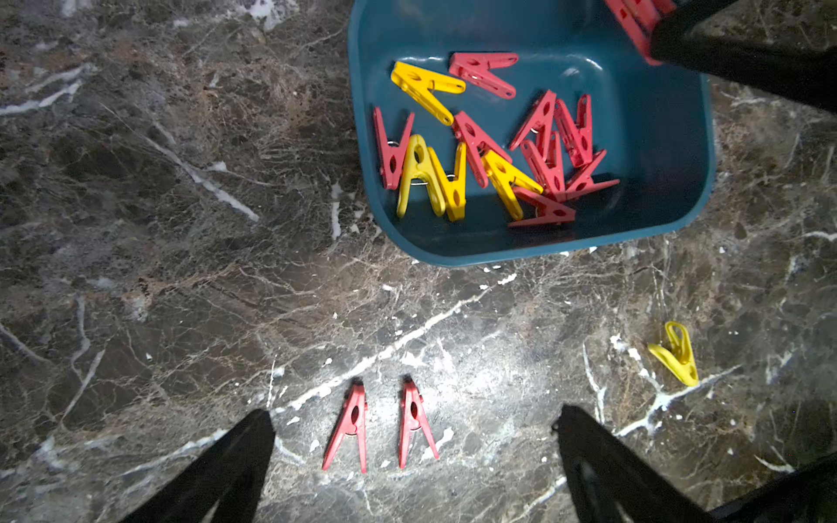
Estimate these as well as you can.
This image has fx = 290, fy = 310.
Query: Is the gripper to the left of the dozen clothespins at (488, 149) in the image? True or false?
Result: true
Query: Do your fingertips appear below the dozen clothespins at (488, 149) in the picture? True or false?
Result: true
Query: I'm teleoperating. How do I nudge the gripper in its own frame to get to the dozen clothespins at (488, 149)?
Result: 61 mm right, then 53 mm up, then 176 mm forward
